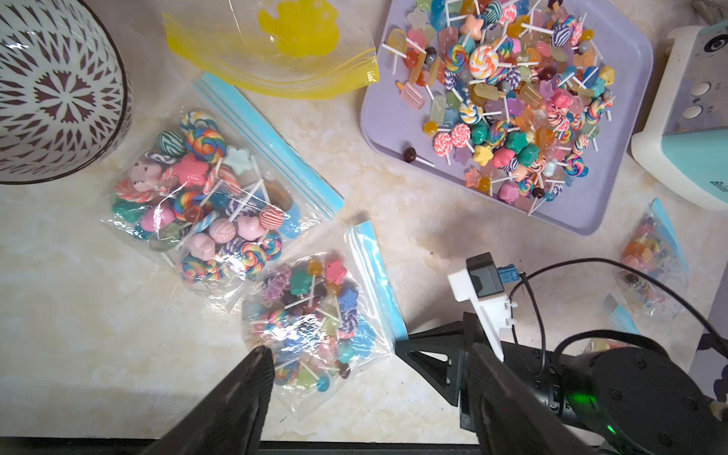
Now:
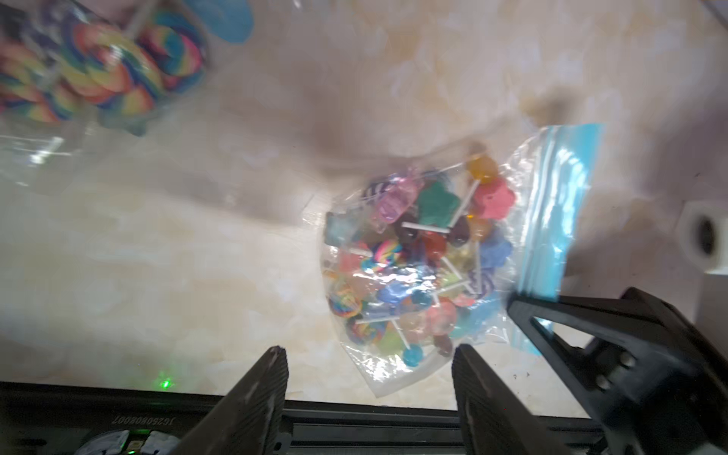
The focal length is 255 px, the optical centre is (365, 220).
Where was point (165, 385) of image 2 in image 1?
hidden
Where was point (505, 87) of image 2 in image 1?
[412, 241]
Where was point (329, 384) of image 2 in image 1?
[337, 424]
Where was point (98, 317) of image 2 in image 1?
[208, 381]
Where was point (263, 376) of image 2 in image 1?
on the gripper
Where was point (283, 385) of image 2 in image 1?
on the gripper
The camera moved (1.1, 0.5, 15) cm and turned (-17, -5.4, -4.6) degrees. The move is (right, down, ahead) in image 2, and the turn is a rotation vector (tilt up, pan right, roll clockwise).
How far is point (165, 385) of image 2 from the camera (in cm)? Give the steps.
In image 1: hidden, so can't triangulate
Estimated depth ≈ 16.6 cm
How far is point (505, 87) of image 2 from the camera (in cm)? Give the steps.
In image 1: (412, 241)
Lens distortion: small, but non-square pixels can throw off triangulation
Estimated depth ≈ 12.5 cm
